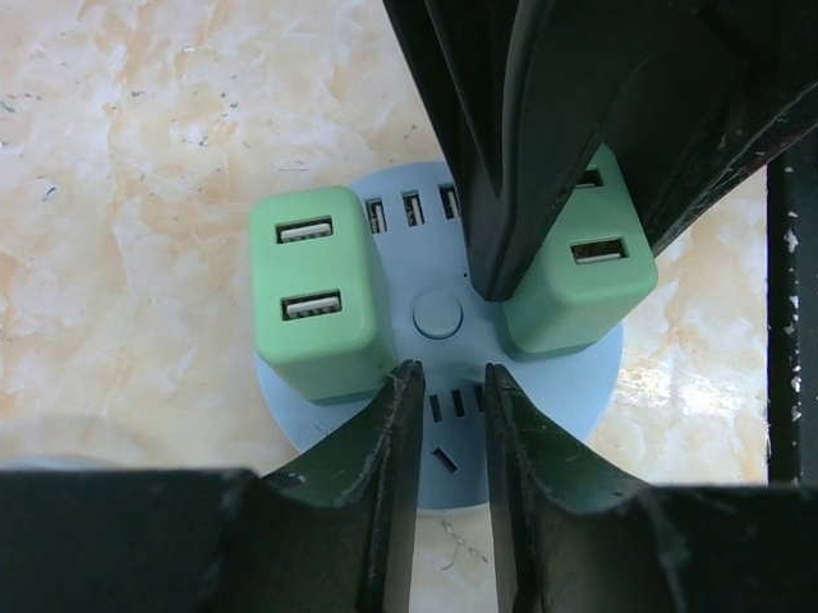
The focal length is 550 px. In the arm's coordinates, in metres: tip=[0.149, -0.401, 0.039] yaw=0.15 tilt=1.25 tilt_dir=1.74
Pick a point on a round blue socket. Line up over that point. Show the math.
Round blue socket: pixel (437, 309)
Spot straight below the gripper: (453, 383)
Offset right in the image ≈ -0.004 m
Offset up in the image ≈ 0.021 m
Image right, in the arm's axes = (cos(yaw), sin(yaw)) = (cos(0.15), sin(0.15)) = (0.989, 0.149)
Image up, in the arm's axes = (-sin(yaw), cos(yaw)) = (-0.149, 0.989)
Move = offset right * image right + offset up * image up = -0.004 * (0.989, 0.149) + 0.021 * (-0.149, 0.989) = (-0.007, 0.020) m
Goal = tip + move = (0.149, -0.401) + (-0.007, 0.020) = (0.142, -0.381) m
Distance to move = sqrt((-0.007)^2 + 0.020^2) = 0.021 m
Lined up before the move (within 0.02 m)? 0.021 >= 0.02, so no
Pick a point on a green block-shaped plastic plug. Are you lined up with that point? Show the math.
Green block-shaped plastic plug: pixel (325, 339)
Spot straight below the gripper: (453, 383)
Offset right in the image ≈ -0.023 m
Offset up in the image ≈ -0.003 m
Image right, in the arm's axes = (cos(yaw), sin(yaw)) = (cos(0.15), sin(0.15)) = (0.989, 0.149)
Image up, in the arm's axes = (-sin(yaw), cos(yaw)) = (-0.149, 0.989)
Move = offset right * image right + offset up * image up = -0.023 * (0.989, 0.149) + (-0.003) * (-0.149, 0.989) = (-0.022, -0.006) m
Goal = tip + move = (0.149, -0.401) + (-0.022, -0.006) = (0.127, -0.407) m
Distance to move = sqrt((-0.022)^2 + (-0.006)^2) = 0.023 m
Lined up (within 0.02 m)? 0.023 >= 0.02, so no
